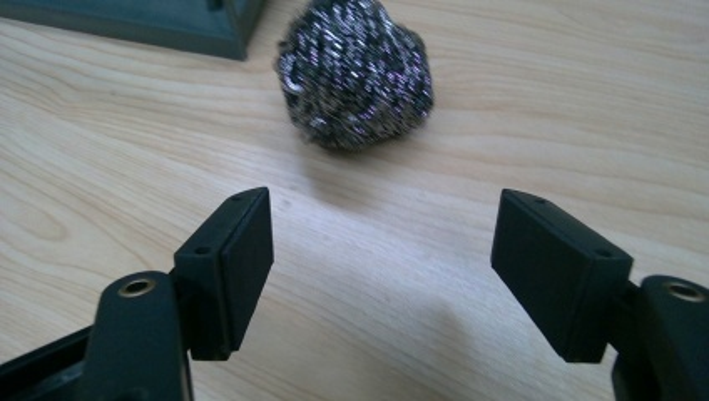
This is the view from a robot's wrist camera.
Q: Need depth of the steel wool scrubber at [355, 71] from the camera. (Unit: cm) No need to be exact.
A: 12
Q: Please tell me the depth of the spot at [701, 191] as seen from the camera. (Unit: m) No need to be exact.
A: 0.15
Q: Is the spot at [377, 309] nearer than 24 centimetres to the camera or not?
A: Yes.
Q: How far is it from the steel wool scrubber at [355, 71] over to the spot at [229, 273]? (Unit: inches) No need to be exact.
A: 3
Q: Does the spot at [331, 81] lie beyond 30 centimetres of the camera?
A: No.
